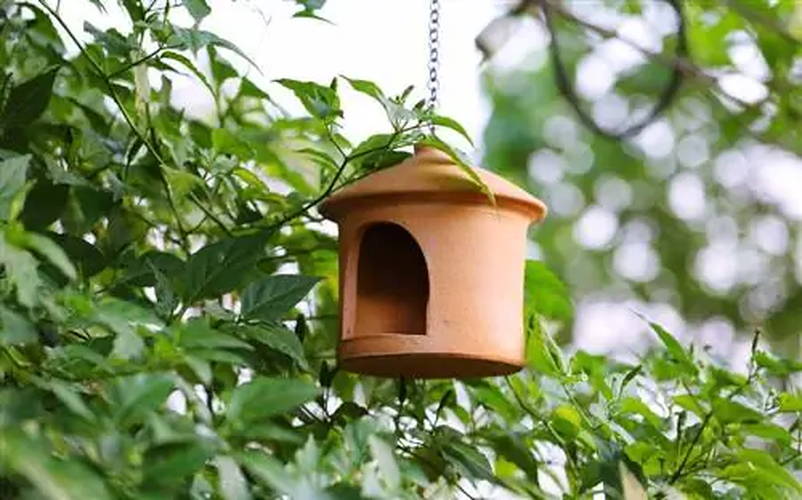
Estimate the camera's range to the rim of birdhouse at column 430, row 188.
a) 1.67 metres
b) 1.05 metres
a) 1.67 metres
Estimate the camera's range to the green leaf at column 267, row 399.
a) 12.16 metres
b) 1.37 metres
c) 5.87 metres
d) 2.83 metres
b) 1.37 metres
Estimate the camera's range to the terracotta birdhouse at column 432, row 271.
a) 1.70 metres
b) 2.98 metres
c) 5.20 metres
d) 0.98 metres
a) 1.70 metres
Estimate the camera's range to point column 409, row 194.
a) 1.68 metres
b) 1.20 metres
a) 1.68 metres
